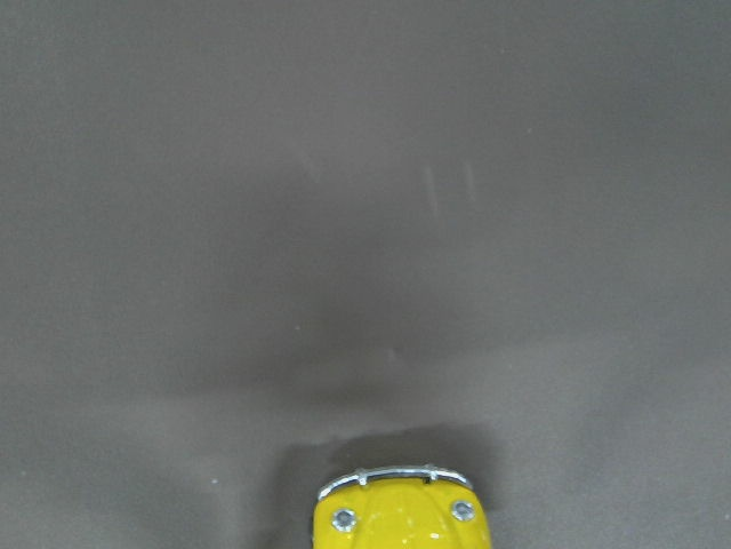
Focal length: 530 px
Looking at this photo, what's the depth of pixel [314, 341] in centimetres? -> 15.1
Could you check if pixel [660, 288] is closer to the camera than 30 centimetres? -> Yes.
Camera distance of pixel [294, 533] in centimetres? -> 15.3
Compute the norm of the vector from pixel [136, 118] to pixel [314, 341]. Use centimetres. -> 7.6
